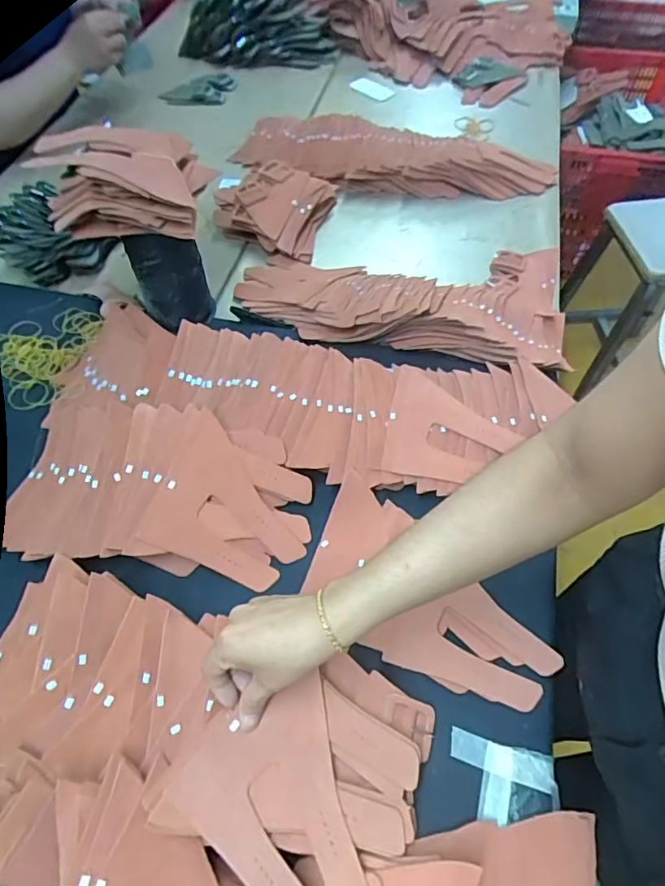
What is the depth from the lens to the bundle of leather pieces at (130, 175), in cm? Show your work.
Edges: (22, 166), (209, 167)
True size across the view: about 21.7 cm
Size in pixels = sqrt((209 - 22)^2 + (167 - 166)^2) = 187 px
Focal length: about 530 px
Depth = focal length * true size / size in pixels = 530 * 21.7 / 187 = 61.5 cm
